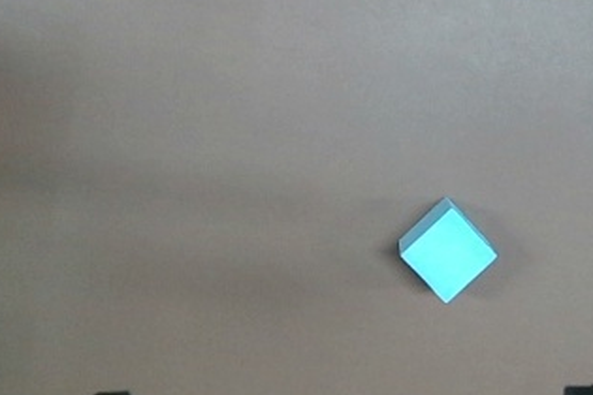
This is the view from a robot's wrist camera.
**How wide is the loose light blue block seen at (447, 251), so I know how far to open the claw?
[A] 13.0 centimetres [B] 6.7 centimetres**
B

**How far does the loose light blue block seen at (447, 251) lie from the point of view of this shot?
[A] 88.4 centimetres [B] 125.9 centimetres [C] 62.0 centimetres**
C

